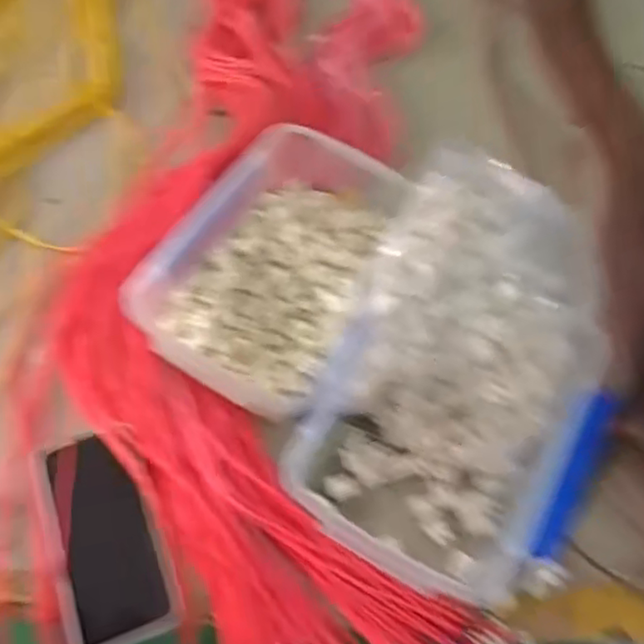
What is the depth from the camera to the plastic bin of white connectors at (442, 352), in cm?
53.0
